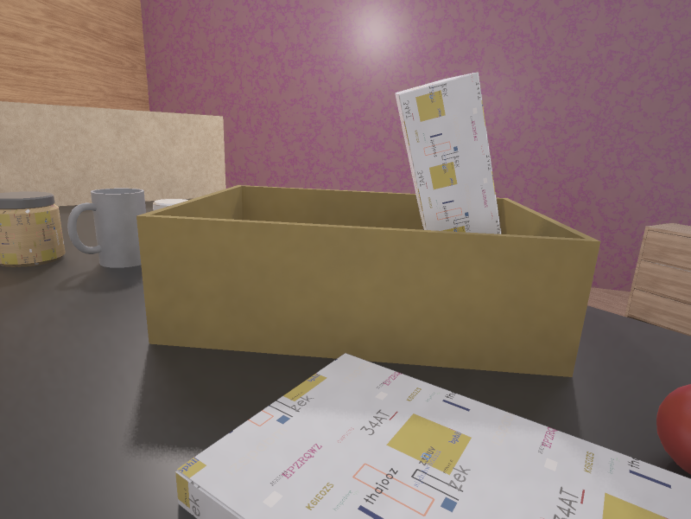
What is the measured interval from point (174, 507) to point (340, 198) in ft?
1.433

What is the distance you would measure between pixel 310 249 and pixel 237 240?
6.2cm

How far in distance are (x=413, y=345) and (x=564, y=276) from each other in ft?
0.445

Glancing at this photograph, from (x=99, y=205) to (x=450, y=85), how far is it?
0.497m

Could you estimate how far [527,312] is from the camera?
35.1 centimetres

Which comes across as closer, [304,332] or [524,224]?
[304,332]

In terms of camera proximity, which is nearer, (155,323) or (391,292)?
(391,292)

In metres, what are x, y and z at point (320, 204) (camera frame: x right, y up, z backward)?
(-0.035, 0.078, -0.597)

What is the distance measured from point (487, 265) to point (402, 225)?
25.9 centimetres

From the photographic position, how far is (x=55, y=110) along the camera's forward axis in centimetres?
101.6

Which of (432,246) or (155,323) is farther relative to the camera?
(155,323)

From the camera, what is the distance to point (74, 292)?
50.7 cm

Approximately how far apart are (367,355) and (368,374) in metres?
0.061

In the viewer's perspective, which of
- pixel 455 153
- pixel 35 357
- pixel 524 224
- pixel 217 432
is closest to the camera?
pixel 217 432

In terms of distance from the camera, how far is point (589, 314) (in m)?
0.502

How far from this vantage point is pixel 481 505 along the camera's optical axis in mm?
204

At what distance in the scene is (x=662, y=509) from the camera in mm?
206

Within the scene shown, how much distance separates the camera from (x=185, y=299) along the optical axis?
0.376 m

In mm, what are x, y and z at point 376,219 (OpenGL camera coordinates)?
(43, 57, -596)

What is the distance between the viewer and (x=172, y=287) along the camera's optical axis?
374 millimetres

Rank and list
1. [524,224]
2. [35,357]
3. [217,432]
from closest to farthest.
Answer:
1. [217,432]
2. [35,357]
3. [524,224]

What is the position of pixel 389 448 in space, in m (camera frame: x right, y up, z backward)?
(0.025, -0.107, -0.240)

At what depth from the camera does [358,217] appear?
0.597 meters
